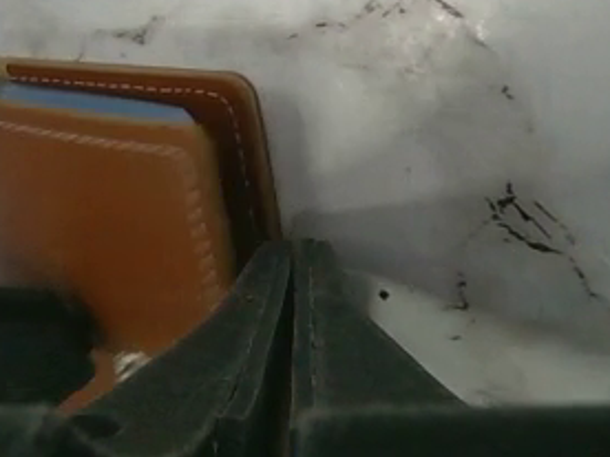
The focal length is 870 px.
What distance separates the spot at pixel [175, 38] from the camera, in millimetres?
150
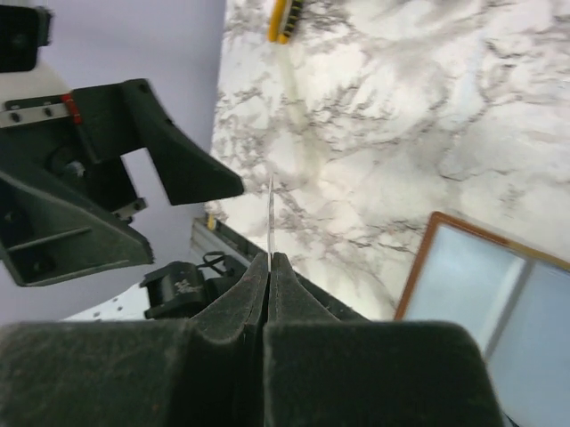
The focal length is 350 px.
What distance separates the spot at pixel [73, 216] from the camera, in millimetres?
174
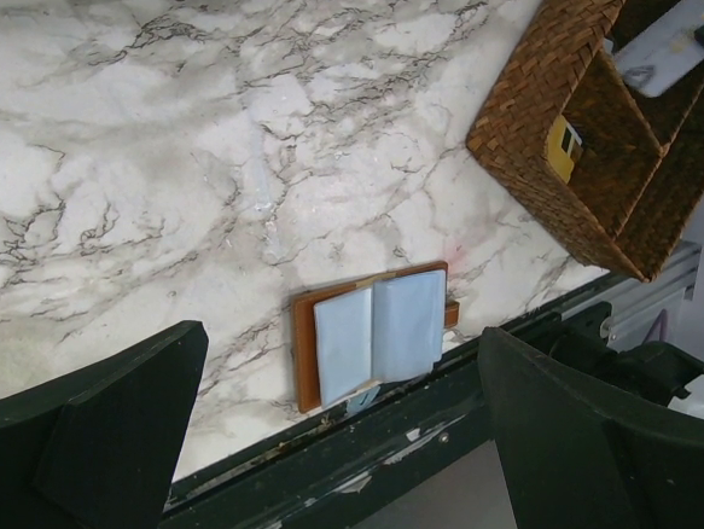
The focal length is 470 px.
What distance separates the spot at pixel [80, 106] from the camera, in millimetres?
263
